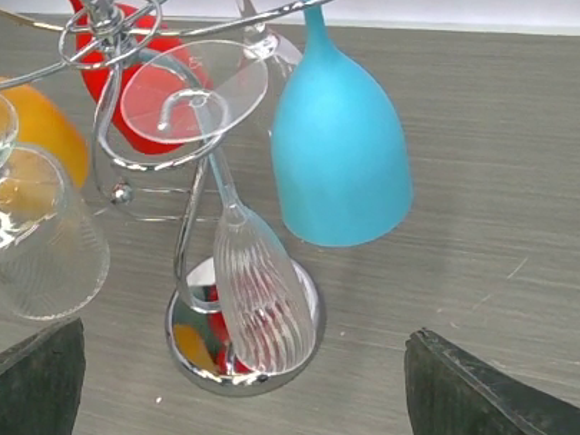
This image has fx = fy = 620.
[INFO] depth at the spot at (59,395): 127 mm
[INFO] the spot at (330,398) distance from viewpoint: 514 mm
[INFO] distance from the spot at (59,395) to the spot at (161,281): 492 mm
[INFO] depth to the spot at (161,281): 611 mm
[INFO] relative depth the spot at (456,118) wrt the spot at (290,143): 326 mm
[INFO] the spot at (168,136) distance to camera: 237 mm
